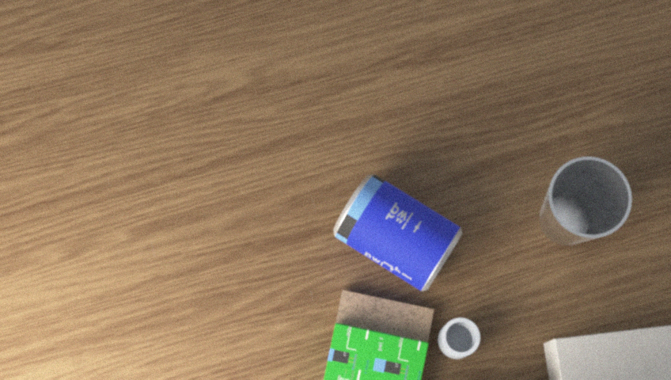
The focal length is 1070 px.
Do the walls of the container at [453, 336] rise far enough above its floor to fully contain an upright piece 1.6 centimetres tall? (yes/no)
yes
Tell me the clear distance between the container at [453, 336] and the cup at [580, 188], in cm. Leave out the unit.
11.9
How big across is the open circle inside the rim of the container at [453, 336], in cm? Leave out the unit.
3.0
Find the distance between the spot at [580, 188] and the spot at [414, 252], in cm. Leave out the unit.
19.0
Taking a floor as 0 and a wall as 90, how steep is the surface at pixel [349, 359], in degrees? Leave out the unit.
9
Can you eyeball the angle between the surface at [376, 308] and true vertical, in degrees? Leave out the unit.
90
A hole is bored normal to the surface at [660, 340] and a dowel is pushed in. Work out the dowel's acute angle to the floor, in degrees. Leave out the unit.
90
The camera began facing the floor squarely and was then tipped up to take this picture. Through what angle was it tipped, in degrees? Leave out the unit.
13
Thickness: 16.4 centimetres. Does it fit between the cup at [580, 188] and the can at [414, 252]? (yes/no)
no
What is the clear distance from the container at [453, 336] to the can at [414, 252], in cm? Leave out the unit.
3.7
